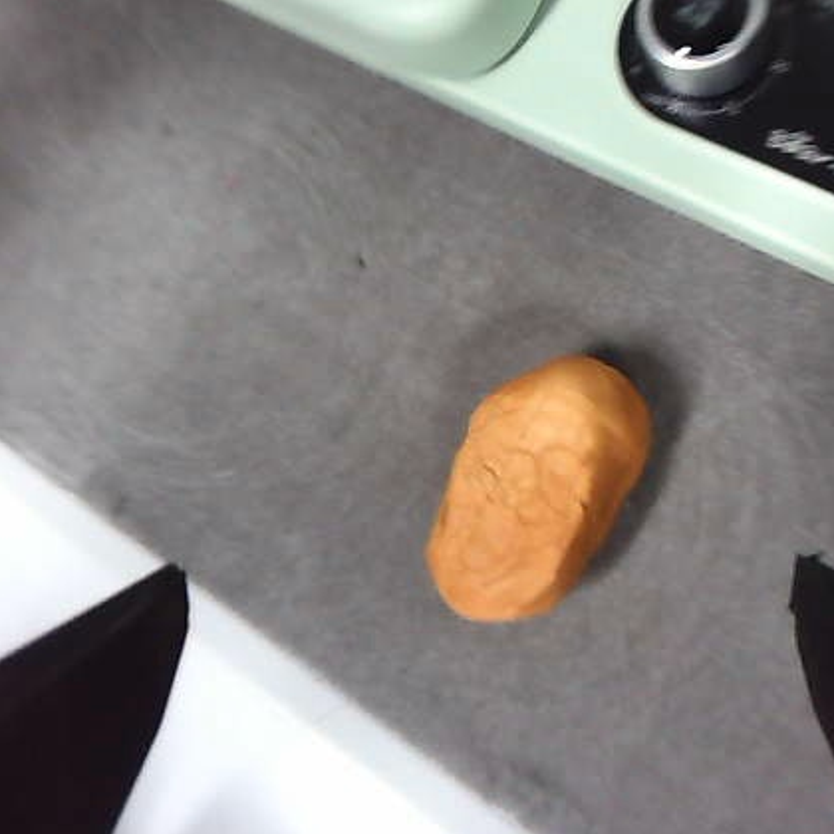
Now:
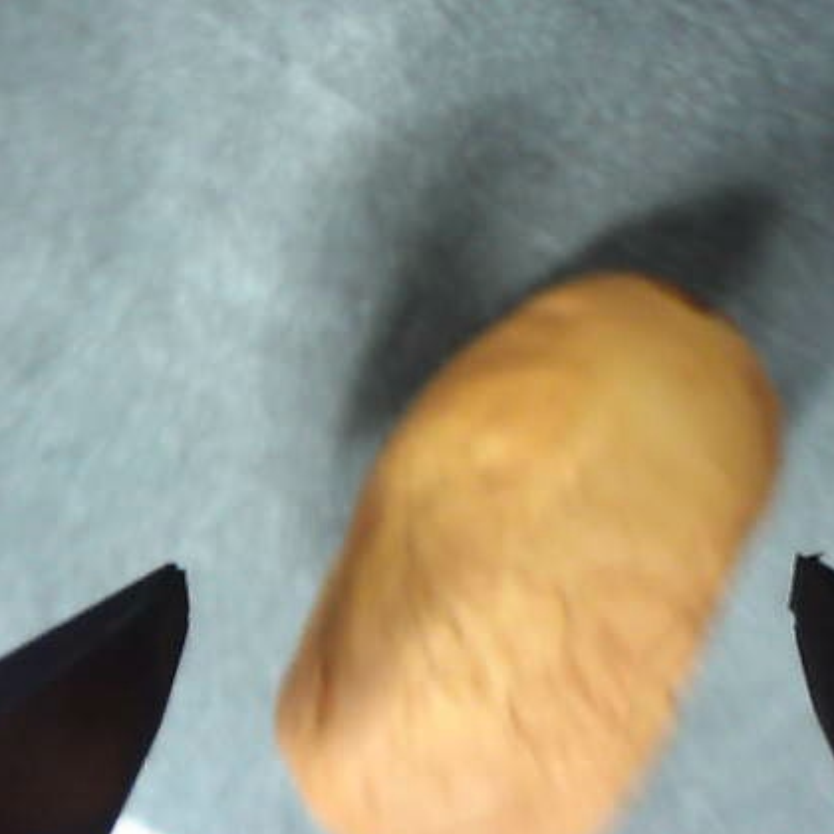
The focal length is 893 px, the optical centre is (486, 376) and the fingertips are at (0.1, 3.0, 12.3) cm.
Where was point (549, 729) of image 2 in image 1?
[532, 520]
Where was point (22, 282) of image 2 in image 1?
[339, 395]
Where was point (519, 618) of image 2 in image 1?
[519, 469]
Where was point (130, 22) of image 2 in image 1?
[393, 287]
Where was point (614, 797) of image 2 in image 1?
[560, 551]
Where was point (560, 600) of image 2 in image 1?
[534, 459]
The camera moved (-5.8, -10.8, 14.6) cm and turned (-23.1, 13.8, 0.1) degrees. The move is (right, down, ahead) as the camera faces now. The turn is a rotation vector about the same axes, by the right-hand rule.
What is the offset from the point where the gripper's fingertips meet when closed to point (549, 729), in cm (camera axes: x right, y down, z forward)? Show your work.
Same point in image 1: (532, 520)
Lens distortion: small
Without the rotation = (532, 520) rotated by (23.1, -13.8, -0.1) degrees = (311, 152)
Parallax in y = 152 - 729 = -577 px
Pixels from centre = 152 - 376 = -224 px
Depth = (focal length * move down - pixels from centre * move ahead) / parallax = (893 * (-10.8) - (-224) * 14.6) / (-577) = (-9644.4 - (-3270.4)) / (-577) = -6374 / (-577) = 11.0 cm
Right of the camera = (x - centre x) * depth / focal length = (549 - 486) * 11.0 / 893 = 0.8 cm
Down from the camera = (y - centre y) * depth / focal length = (729 - 376) * 11.0 / 893 = 4.3 cm
From the fingertips = (right, down, depth) - fingertips = (0.8, 4.3, 11.0) - (0.1, 3.0, 12.3) = (0.7, 1.3, -1.3) cm
Between the fingers? yes
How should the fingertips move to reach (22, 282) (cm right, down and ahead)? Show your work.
Same point in image 1: (339, 395)
Lens distortion: small
Without the rotation = (339, 395) rotated by (23.1, -13.8, -0.1) degrees = (78, 2)
Parallax in y = 2 - 282 = -280 px
Pixels from centre = 2 - 376 = -374 px
Depth = (focal length * move down - pixels from centre * move ahead) / parallax = (893 * (-10.8) - (-374) * 14.6) / (-280) = (-9644.4 - (-5460.4)) / (-280) = -4184 / (-280) = 14.9 cm
Right of the camera = (x - centre x) * depth / focal length = (22 - 486) * 14.9 / 893 = -7.7 cm
Down from the camera = (y - centre y) * depth / focal length = (282 - 376) * 14.9 / 893 = -1.6 cm
From the fingertips = (right, down, depth) - fingertips = (-7.7, -1.6, 14.9) - (0.1, 3.0, 12.3) = (-7.8, -4.6, 2.6) cm
Between the fingers? no
